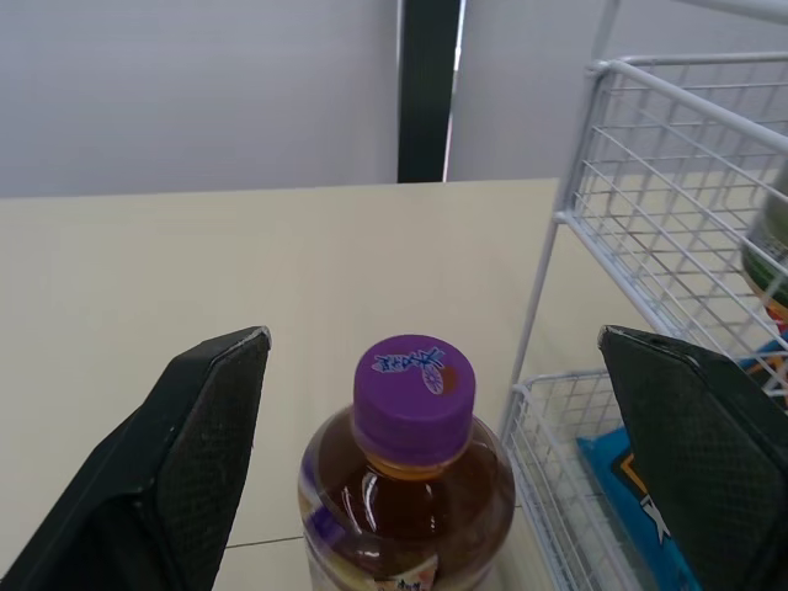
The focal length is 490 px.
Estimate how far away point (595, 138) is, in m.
0.164
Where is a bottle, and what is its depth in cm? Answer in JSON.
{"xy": [406, 483], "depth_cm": 11.8}
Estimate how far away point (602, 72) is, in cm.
14.9
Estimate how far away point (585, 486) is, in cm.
24.6
